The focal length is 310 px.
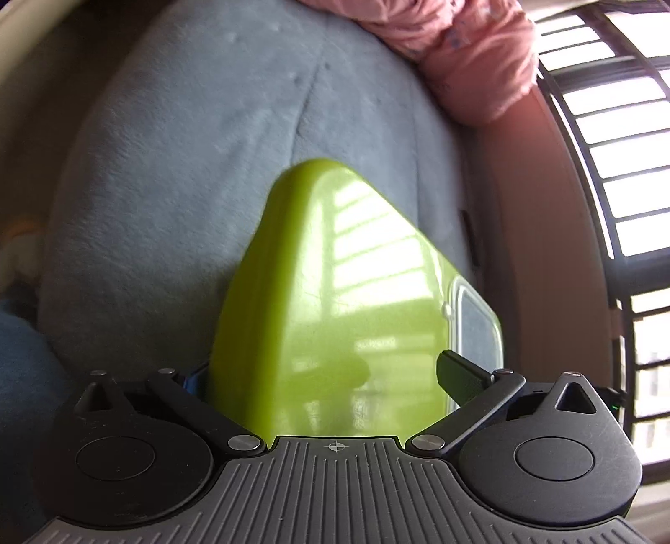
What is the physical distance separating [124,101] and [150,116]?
33 millimetres

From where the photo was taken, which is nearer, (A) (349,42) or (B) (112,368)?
(B) (112,368)

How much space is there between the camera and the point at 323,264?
0.14m

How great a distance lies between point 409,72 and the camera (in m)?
0.69

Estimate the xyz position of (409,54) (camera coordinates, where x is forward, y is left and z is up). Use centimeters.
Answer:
(66.3, -20.3, 60.3)

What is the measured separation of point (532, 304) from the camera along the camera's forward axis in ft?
2.20

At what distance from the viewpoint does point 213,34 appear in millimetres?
267

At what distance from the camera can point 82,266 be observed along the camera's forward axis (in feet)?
0.56

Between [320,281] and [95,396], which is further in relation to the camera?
[320,281]

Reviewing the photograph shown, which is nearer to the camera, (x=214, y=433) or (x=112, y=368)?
(x=214, y=433)

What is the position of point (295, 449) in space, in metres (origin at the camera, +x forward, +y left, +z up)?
(0.064, 0.009, -0.039)

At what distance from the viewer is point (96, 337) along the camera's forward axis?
0.562ft

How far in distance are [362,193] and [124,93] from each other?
0.24 metres

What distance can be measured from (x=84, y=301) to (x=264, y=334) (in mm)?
160

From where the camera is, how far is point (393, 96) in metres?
0.59

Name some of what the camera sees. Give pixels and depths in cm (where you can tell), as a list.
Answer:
- lime-green box (335, 301): 13.6 cm
- barred window (606, 167)

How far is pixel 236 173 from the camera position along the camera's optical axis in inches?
11.10

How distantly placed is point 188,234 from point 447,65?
79.6 cm
